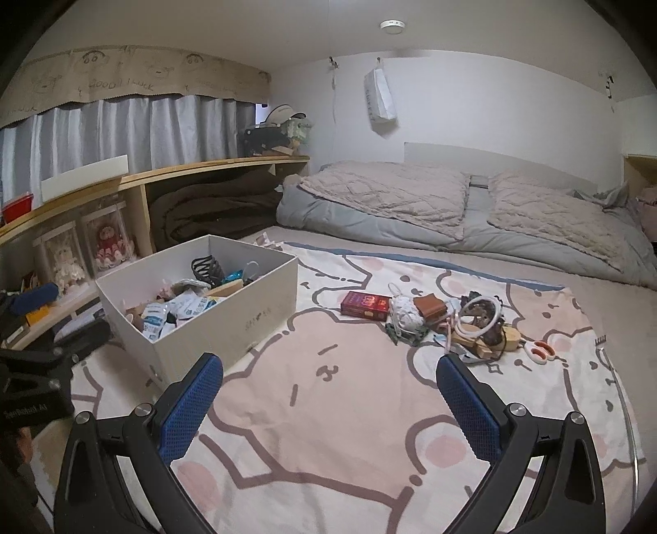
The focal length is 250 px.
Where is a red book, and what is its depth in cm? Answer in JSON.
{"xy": [366, 305], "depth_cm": 45.7}
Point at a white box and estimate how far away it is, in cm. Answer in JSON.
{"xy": [230, 325], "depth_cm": 32.9}
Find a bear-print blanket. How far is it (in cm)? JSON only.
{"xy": [329, 411], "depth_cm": 27.1}
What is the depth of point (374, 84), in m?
0.97
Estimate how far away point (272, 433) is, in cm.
24.0
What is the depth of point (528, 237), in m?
0.71
